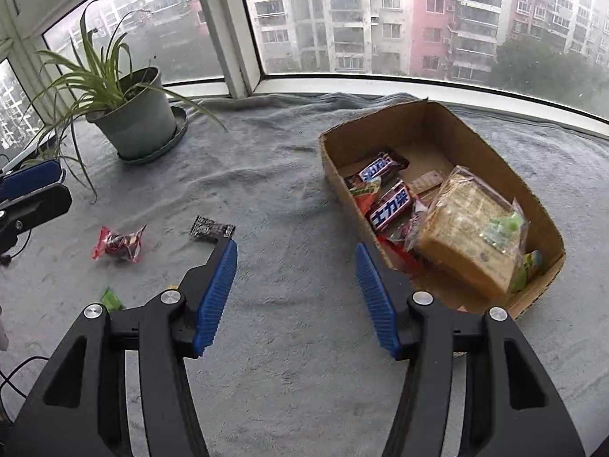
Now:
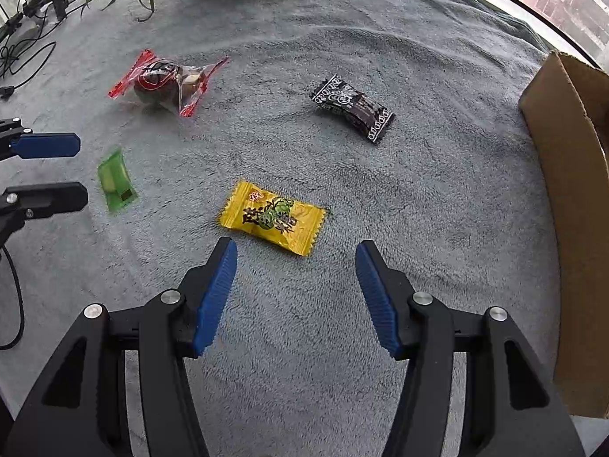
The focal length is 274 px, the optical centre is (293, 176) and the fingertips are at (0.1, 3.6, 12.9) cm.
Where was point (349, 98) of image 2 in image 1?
[207, 228]
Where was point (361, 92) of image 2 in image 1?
[214, 221]
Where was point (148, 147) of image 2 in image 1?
[124, 282]
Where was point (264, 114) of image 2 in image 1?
[173, 249]
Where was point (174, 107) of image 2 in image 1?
[129, 258]
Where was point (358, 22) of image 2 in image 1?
[213, 168]
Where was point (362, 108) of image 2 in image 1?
[214, 231]
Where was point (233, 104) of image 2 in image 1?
[157, 248]
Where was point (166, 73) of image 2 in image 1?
[119, 241]
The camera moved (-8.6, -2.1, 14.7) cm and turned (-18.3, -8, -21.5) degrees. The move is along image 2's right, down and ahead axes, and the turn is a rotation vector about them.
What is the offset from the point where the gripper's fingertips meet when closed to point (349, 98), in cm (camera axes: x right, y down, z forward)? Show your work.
In image 1: (207, 228)
Lens distortion: too large to triangulate
Depth by eye ≈ 15.8 cm
Right of the camera ≈ 3.4 cm
Down from the camera ≈ -4.7 cm
Offset = (right, down, depth) − fingertips = (3.4, -4.7, 15.8) − (0.1, 3.6, 12.9) = (3.3, -8.3, 2.9) cm
Between the fingers? no
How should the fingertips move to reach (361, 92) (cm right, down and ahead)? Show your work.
In image 1: (214, 221)
Lens distortion: too large to triangulate
Depth by eye ≈ 16.3 cm
Right of the camera ≈ 4.3 cm
Down from the camera ≈ -5.3 cm
Offset = (right, down, depth) − fingertips = (4.3, -5.3, 16.3) − (0.1, 3.6, 12.9) = (4.2, -8.9, 3.4) cm
Between the fingers? no
